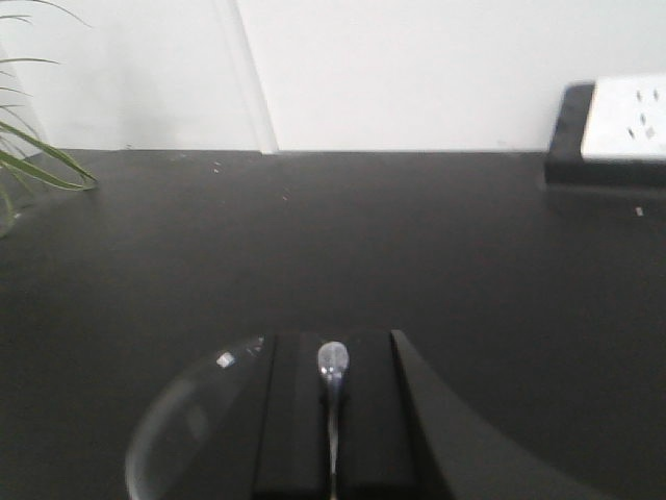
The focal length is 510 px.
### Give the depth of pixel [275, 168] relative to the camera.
72.0 centimetres

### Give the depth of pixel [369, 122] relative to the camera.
67.7 centimetres

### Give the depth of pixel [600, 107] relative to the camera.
46.9 centimetres

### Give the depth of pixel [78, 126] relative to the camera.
111.7 centimetres

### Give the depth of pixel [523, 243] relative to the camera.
41.0 centimetres

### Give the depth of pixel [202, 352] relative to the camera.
37.6 centimetres

